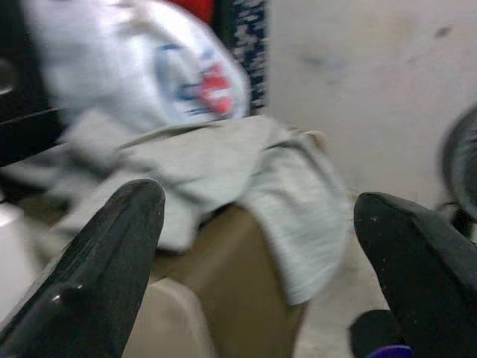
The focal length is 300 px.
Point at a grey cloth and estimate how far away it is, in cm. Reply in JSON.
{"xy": [249, 162], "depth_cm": 32.6}
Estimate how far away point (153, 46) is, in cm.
33.1
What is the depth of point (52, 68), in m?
0.30
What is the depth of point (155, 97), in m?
0.34
